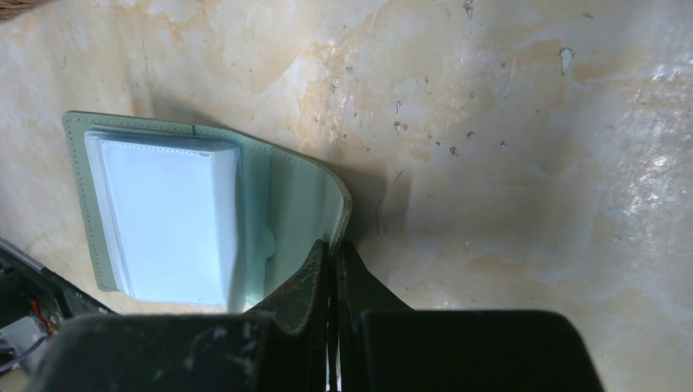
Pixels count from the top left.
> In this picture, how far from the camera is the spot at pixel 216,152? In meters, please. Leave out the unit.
0.153
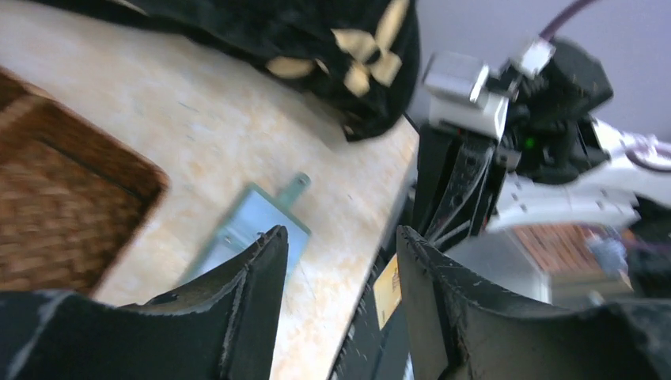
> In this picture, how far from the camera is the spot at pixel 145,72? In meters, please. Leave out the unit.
0.380
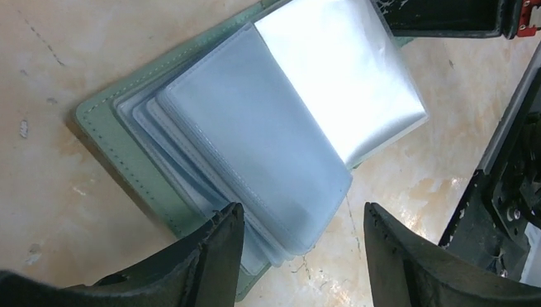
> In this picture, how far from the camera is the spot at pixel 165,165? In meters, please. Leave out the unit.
0.146
